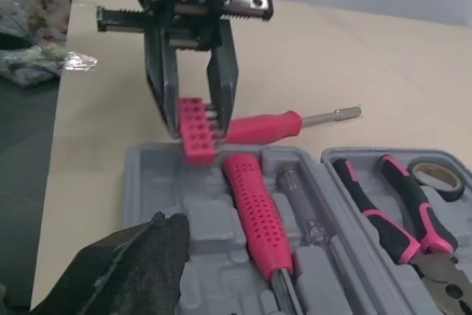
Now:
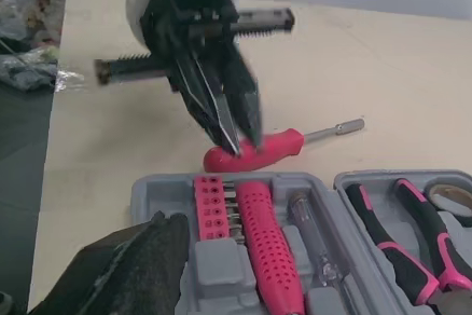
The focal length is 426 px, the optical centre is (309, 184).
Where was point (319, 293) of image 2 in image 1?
[306, 251]
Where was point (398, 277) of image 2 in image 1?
[381, 240]
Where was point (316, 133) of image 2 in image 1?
[315, 116]
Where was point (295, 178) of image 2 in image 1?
[284, 151]
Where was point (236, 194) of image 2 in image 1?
[226, 164]
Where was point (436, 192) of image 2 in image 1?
[420, 169]
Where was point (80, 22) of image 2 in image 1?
[83, 10]
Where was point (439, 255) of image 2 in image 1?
[421, 221]
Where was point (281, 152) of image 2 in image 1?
[280, 131]
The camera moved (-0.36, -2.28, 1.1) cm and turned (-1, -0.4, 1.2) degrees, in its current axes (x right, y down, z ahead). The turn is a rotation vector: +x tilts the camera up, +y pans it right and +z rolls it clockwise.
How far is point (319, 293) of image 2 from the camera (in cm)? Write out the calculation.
Match in image 1: (306, 251)
Lens distortion: small
With the camera's turn undone = (306, 251) rotated by (1, 0.4, -1.2) degrees = (310, 243)
Shift in y = 243 - 293 = -50 px
Pixels from centre = 243 - 184 = 59 px
Depth = (focal length × move down - pixels from centre × move ahead) / shift = (426 × (-2.28) - 59 × 1.1) / (-50) = (-971.28 - 64.9) / (-50) = -1036.18 / (-50) = 20.7 cm
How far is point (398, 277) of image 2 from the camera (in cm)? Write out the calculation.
Match in image 1: (381, 240)
Lens distortion: small
With the camera's turn undone = (381, 240) rotated by (1, 0.4, -1.2) degrees = (385, 231)
Shift in y = 231 - 277 = -46 px
Pixels from centre = 231 - 184 = 47 px
Depth = (focal length × move down - pixels from centre × move ahead) / shift = (426 × (-2.28) - 47 × 1.1) / (-46) = (-971.28 - 51.7) / (-46) = -1022.98 / (-46) = 22.2 cm
